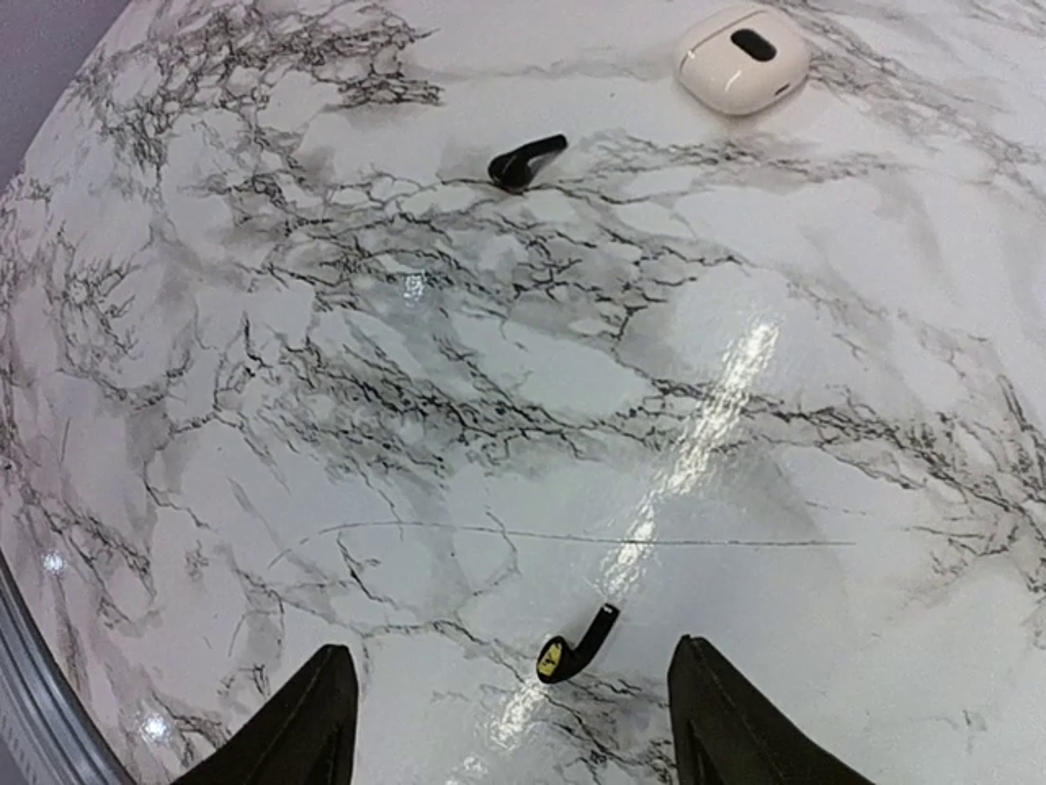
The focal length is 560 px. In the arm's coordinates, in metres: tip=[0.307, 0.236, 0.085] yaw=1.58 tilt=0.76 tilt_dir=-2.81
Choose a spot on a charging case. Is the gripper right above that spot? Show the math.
Charging case: at (742, 58)
Spot straight below the gripper: (585, 613)
Gap right in the picture: about 0.076 m
Gap up in the picture: about 0.187 m
Picture right, in the arm's axes = (cos(yaw), sin(yaw)) = (cos(1.58), sin(1.58)) = (-0.009, 1.000)
Picture up, in the arm's axes = (-sin(yaw), cos(yaw)) = (-1.000, -0.009)
Move = gap right * picture right + gap up * picture up = 0.076 * (-0.009, 1.000) + 0.187 * (-1.000, -0.009) = (-0.188, 0.074) m
New position = tip + move = (0.307, 0.236) + (-0.188, 0.074) = (0.119, 0.310) m
Distance to move = sqrt((-0.188)^2 + 0.074^2) = 0.202 m
Lined up (within 0.02 m)? 0.202 >= 0.02, so no
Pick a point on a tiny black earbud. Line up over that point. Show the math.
Tiny black earbud: at (514, 170)
Spot straight below the gripper: (585, 613)
Gap right in the picture: about -0.018 m
Gap up in the picture: about 0.158 m
Picture right, in the arm's axes = (cos(yaw), sin(yaw)) = (cos(1.58), sin(1.58)) = (-0.009, 1.000)
Picture up, in the arm's axes = (-sin(yaw), cos(yaw)) = (-1.000, -0.009)
Move = gap right * picture right + gap up * picture up = -0.018 * (-0.009, 1.000) + 0.158 * (-1.000, -0.009) = (-0.158, -0.019) m
New position = tip + move = (0.307, 0.236) + (-0.158, -0.019) = (0.149, 0.217) m
Distance to move = sqrt((-0.158)^2 + (-0.019)^2) = 0.159 m
Lined up already (within 0.02 m)? 0.159 >= 0.02, so no
